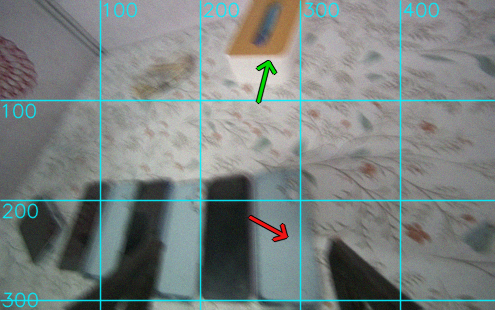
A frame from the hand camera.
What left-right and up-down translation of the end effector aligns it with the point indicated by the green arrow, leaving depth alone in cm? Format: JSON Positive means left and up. {"left_cm": -4.0, "up_cm": 8.1}
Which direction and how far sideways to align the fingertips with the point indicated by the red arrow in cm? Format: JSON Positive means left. {"left_cm": -5.3}
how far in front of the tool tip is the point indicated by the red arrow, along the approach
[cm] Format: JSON {"answer_cm": 9.0}
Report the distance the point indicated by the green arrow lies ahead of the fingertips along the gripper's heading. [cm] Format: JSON {"answer_cm": 25.1}
